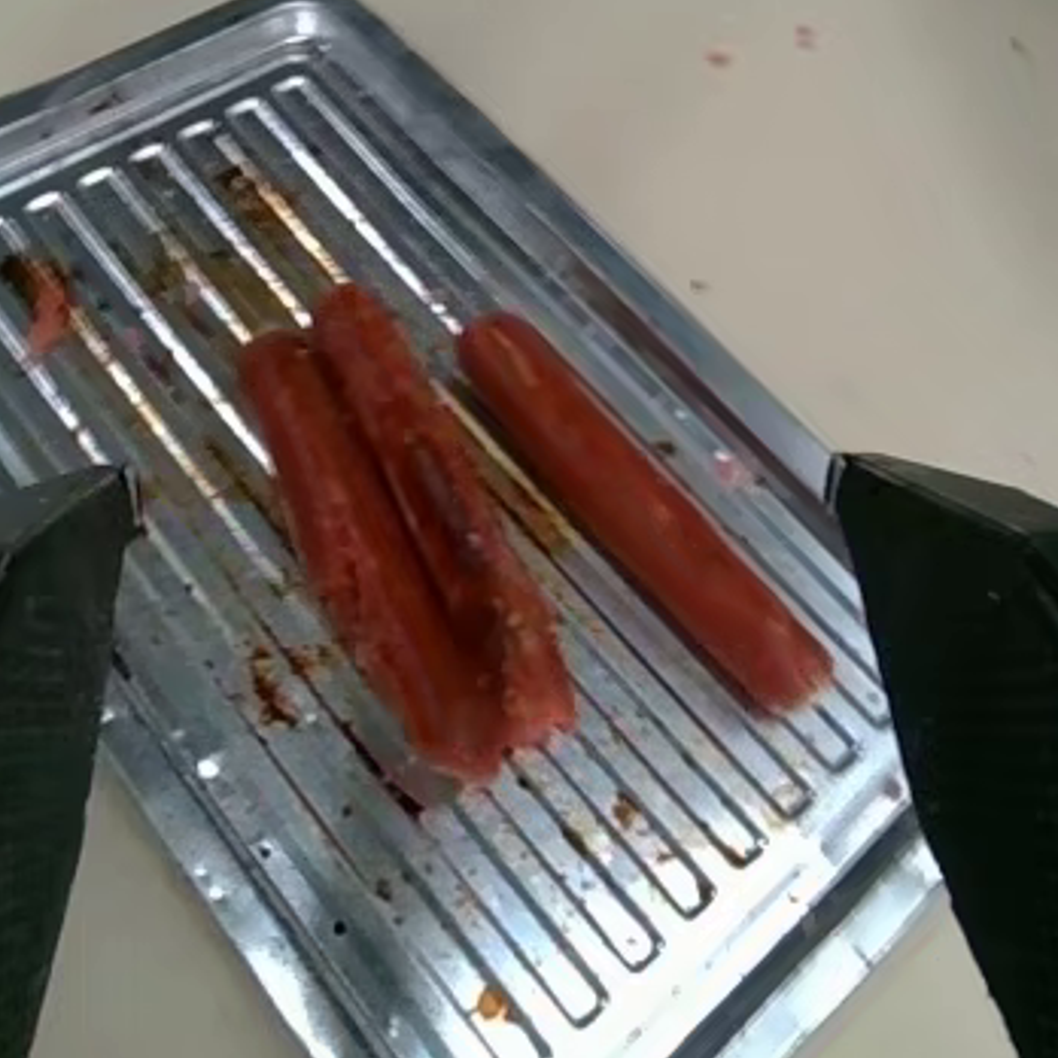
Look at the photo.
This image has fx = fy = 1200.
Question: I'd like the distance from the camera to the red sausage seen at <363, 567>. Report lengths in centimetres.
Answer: 20.7 cm

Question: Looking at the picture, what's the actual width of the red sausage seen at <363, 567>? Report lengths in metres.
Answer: 0.018 m

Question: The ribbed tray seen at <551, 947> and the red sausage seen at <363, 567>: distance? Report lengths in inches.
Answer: 2.7 in

